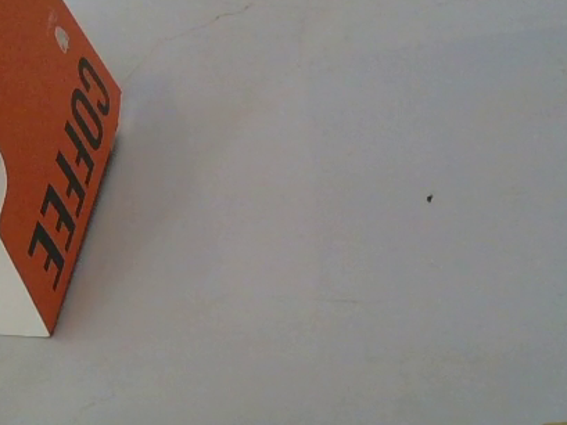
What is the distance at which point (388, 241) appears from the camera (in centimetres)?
19.5

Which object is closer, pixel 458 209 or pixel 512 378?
pixel 512 378

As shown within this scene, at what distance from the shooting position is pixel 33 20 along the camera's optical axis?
190mm

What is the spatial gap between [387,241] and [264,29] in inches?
5.99

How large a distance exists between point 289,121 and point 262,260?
0.076 metres

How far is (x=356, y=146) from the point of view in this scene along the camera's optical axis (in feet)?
0.750

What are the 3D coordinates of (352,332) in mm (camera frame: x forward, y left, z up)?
(171, -22, -38)

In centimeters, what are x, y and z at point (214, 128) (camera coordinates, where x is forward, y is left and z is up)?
(24.3, 3.1, 3.7)

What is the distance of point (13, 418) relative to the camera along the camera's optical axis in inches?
6.24

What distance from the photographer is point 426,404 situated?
0.155 m

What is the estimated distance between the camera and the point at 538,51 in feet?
0.859

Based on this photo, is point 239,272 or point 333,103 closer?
point 239,272

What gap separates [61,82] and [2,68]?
3.3 centimetres

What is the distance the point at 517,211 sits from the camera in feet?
0.656

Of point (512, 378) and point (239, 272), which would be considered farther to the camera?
point (239, 272)

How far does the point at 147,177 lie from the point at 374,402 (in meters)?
0.128

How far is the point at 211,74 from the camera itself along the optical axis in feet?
0.888
